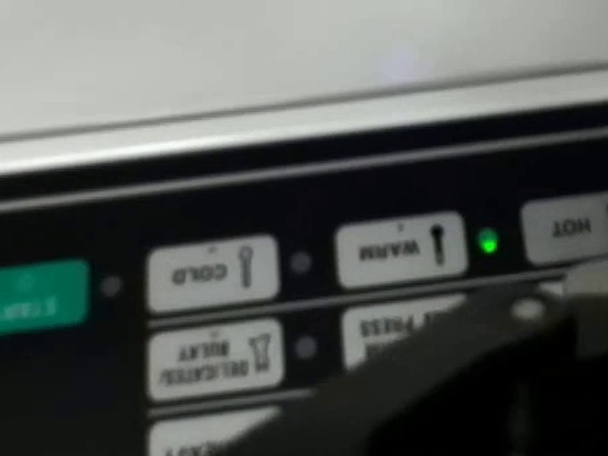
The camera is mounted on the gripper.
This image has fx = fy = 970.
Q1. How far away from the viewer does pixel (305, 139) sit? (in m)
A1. 0.184 m.

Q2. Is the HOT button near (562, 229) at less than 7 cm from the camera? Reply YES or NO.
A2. NO.

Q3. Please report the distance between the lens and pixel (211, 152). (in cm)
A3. 18.7 cm.

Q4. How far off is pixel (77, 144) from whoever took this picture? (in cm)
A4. 19.2 cm.

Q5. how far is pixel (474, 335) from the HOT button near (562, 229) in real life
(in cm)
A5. 6.3 cm.

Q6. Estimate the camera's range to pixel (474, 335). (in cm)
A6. 11.4 cm.

